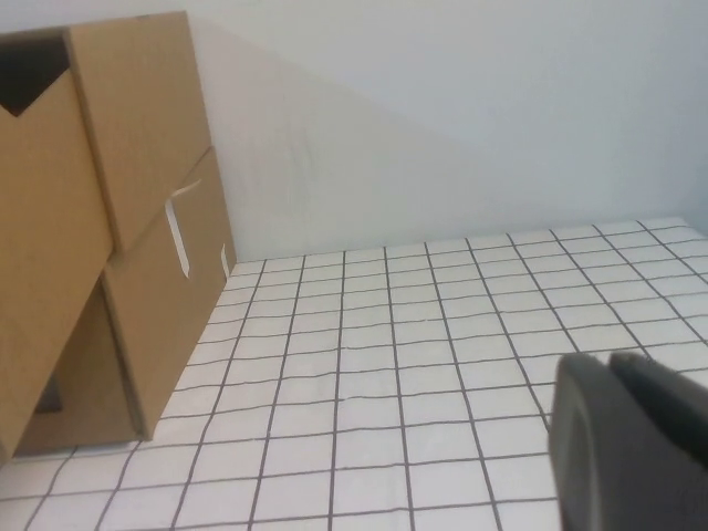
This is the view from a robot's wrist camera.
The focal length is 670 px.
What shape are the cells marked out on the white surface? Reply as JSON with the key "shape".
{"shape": "rectangular"}

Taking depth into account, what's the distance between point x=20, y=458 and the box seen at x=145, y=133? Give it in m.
Measured in 3D, the distance from point x=20, y=458 to the box seen at x=145, y=133 is 0.253 m.

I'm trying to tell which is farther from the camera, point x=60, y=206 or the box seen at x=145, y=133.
Comparing how far point x=60, y=206 and the box seen at x=145, y=133 are from the camera, the farther is the box seen at x=145, y=133.

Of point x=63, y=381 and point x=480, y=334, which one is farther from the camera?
Measured from the camera, the farther of point x=480, y=334 and point x=63, y=381 is point x=480, y=334.

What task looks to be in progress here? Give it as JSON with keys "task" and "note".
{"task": "unclear", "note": "nothing is being held or handled in view, so the task can't be told from this frame"}

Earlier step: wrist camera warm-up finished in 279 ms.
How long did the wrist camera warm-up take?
The wrist camera warm-up took 279 ms.

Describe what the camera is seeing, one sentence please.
A white surface marked with a black grid runs up to a plain pale wall, with a brown cardboard structure on the left and a blurry dark object in the lower right corner.

